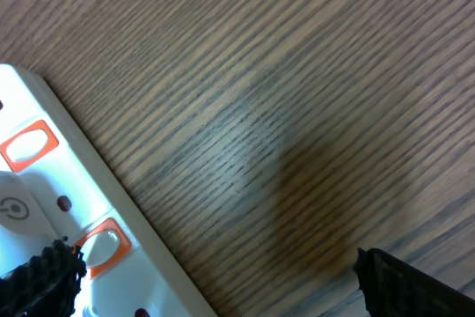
Is the tool tip left of the white elongated power strip @ (13, 132)?
No
Would moving the gripper 3 inches in its pointing direction leave it still before the white elongated power strip @ (13, 132)?
No
Gripper vs the white elongated power strip @ (13, 132) in the camera picture: move up or move down to point straight at it?
up
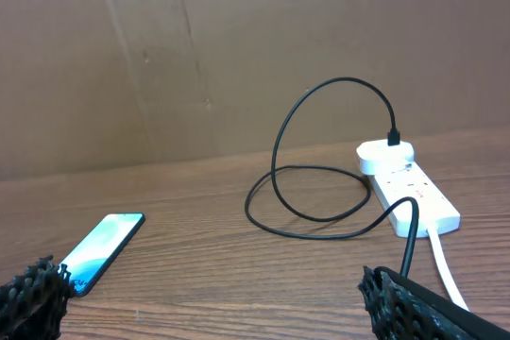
Is the tool tip left of the phone @ (88, 261)?
No
Would moving the gripper 20 inches in its pointing direction leave it still before the phone @ (88, 261)?
No
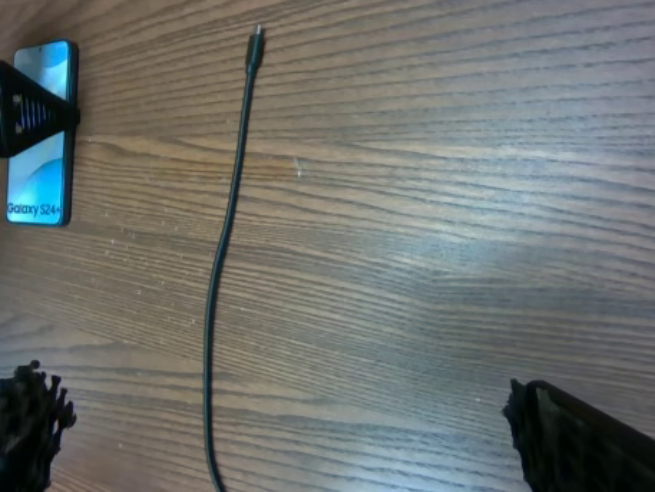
Is the tool tip left of the phone @ (48, 62)?
No
Would moving the gripper 30 inches in its pointing direction leave it still before the phone @ (48, 62)?
No
